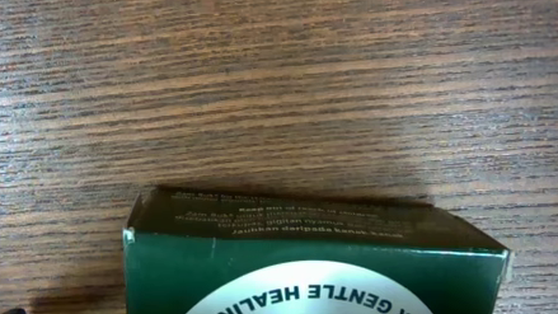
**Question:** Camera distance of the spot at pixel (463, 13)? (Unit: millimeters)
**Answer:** 90 millimeters

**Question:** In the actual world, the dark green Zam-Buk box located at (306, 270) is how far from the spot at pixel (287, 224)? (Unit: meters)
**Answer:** 0.010 meters

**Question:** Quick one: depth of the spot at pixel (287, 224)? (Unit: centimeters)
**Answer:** 7.7 centimeters

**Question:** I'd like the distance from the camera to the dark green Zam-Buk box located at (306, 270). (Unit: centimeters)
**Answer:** 7.0 centimeters

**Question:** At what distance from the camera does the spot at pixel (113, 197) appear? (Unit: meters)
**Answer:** 0.090 meters

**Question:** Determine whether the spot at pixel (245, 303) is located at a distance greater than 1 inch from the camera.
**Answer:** yes

